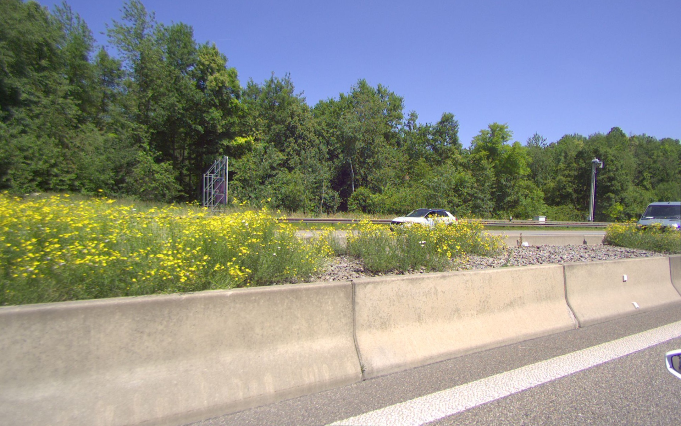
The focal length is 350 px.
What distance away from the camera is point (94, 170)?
25.6 metres

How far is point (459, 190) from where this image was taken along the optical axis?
152 ft

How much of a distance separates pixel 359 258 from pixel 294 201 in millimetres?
29081

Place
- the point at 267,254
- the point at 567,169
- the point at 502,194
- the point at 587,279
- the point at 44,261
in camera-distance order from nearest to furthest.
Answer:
the point at 44,261 → the point at 267,254 → the point at 587,279 → the point at 502,194 → the point at 567,169

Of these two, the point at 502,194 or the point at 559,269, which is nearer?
the point at 559,269

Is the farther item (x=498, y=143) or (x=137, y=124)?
(x=498, y=143)

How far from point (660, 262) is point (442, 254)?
4953 millimetres

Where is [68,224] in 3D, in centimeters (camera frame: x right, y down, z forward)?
(-219, 7, 279)

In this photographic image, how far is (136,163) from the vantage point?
2937 cm

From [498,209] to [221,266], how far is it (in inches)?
1821

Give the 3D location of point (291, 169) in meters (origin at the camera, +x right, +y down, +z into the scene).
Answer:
(-5.01, -4.25, 33.69)

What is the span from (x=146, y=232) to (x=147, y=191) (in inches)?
1398

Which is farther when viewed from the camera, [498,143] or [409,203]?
[498,143]

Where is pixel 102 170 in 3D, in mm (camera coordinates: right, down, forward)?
(-19620, -3490, 28465)

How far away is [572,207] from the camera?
52.3 metres

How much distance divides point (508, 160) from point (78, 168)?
158 ft

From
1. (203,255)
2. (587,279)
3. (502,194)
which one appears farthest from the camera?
(502,194)

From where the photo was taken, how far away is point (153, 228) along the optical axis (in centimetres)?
339

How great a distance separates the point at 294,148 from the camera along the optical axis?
37.9 meters

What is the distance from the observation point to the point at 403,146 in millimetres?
49142

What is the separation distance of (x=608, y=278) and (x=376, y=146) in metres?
36.1

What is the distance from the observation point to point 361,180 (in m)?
41.7

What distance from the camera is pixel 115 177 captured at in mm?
29814
